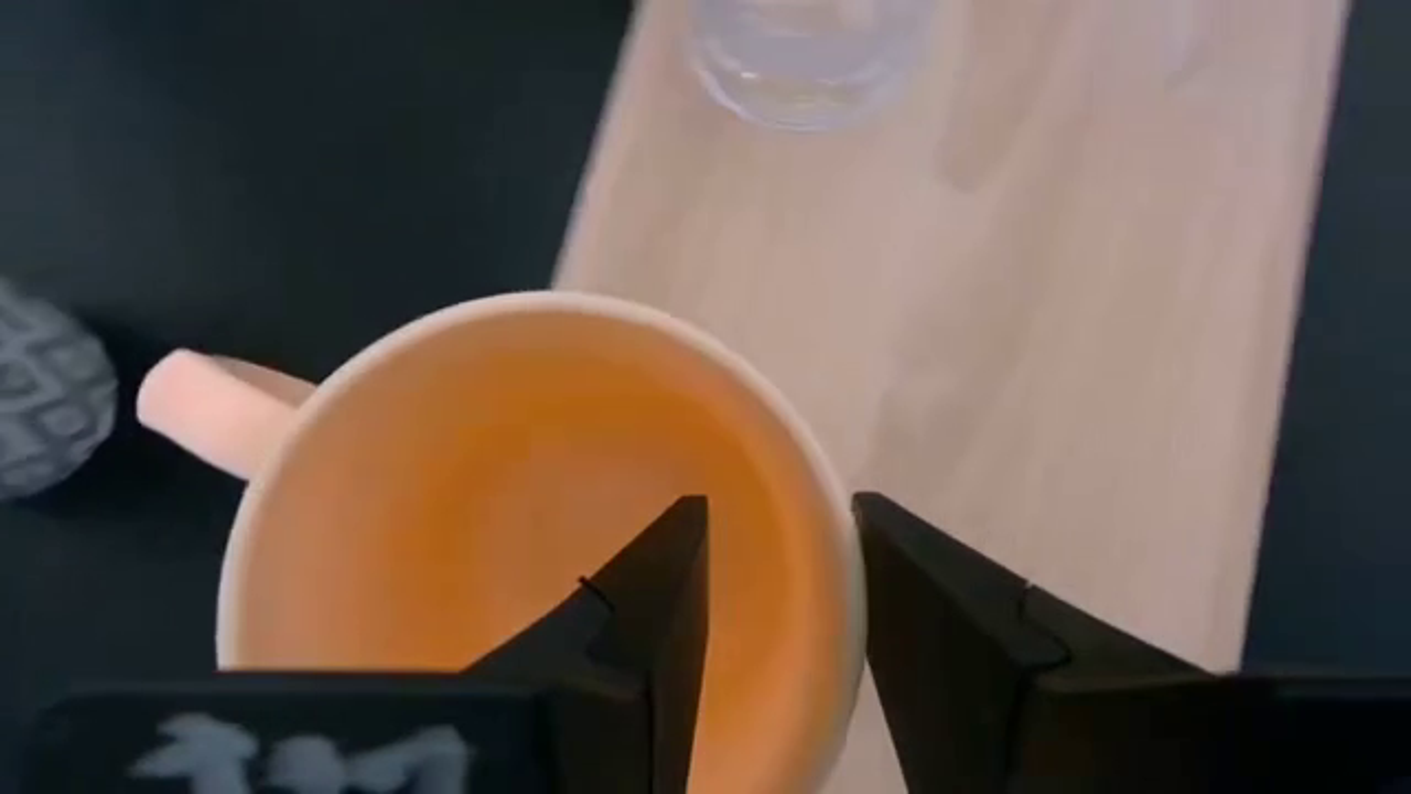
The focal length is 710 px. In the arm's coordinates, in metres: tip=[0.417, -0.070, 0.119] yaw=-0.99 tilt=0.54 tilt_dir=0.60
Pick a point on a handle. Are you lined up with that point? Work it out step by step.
Handle: pixel (217, 404)
Spot straight below the gripper: (773, 523)
Gap right in the picture ≈ -0.088 m
Gap up in the picture ≈ 0.019 m
Picture right, in the arm's axes = (cos(yaw), sin(yaw)) = (cos(-0.99), sin(-0.99)) = (0.549, -0.836)
Picture up, in the arm's axes = (-sin(yaw), cos(yaw)) = (0.836, 0.549)
Move = gap right · picture right + gap up · picture up = -0.088 · (0.549, -0.836) + 0.019 · (0.836, 0.549) = (-0.032, 0.084) m
Goal = tip + move = (0.417, -0.070) + (-0.032, 0.084) = (0.385, 0.014) m
Length of the move = √((-0.032)² + 0.084²) = 0.090 m
Lined up (within 0.02 m)? 0.090 ≥ 0.02, so no
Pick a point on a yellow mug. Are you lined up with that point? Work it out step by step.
Yellow mug: pixel (457, 475)
Spot straight below the gripper: (773, 523)
Gap right in the picture ≈ -0.054 m
Gap up in the picture ≈ 0.008 m
Picture right, in the arm's axes = (cos(yaw), sin(yaw)) = (cos(-0.99), sin(-0.99)) = (0.549, -0.836)
Picture up, in the arm's axes = (-sin(yaw), cos(yaw)) = (0.836, 0.549)
Move = gap right · picture right + gap up · picture up = -0.054 · (0.549, -0.836) + 0.008 · (0.836, 0.549) = (-0.023, 0.050) m
Goal = tip + move = (0.417, -0.070) + (-0.023, 0.050) = (0.394, -0.020) m
Length of the move = √((-0.023)² + 0.050²) = 0.055 m
Lined up (within 0.02 m)? 0.055 ≥ 0.02, so no
